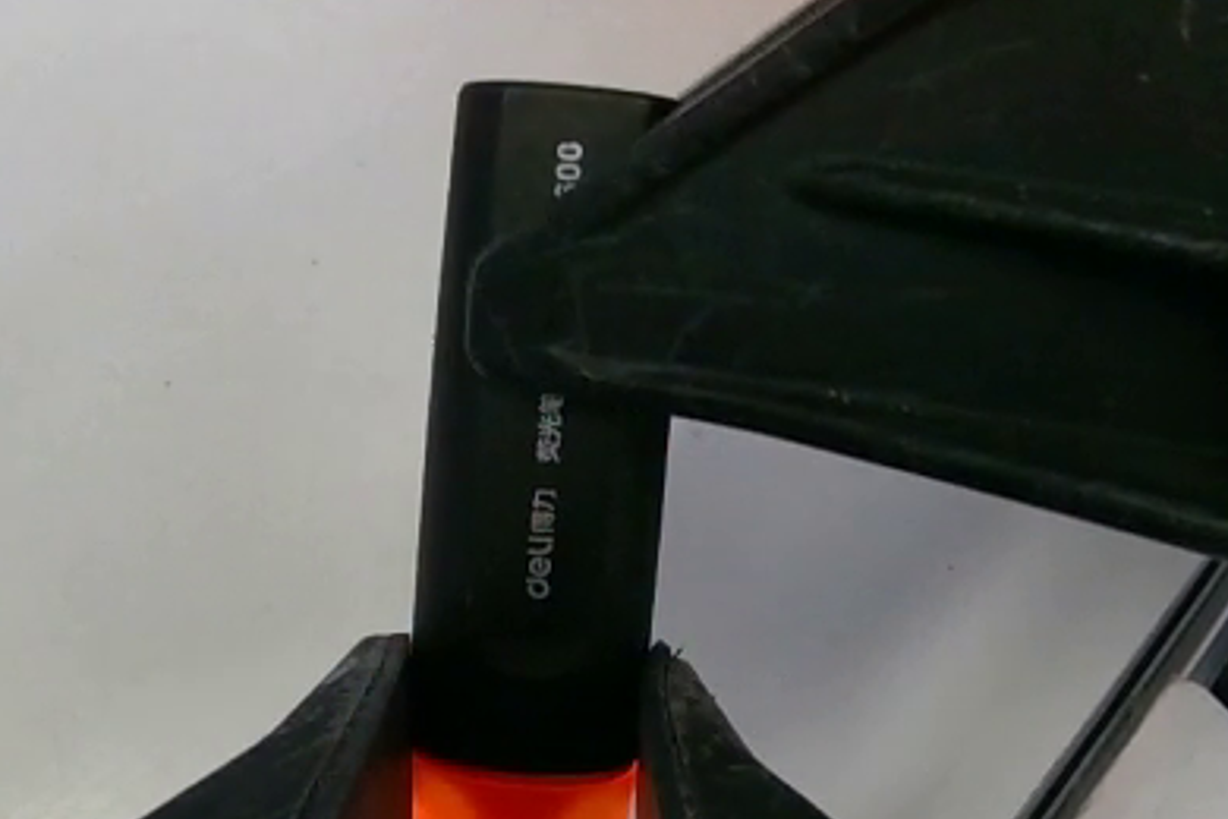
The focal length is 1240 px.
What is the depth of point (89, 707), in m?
0.282
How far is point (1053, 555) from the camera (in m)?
0.365
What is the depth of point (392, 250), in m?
0.336
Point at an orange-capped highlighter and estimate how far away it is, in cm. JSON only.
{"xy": [536, 555], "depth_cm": 13.4}
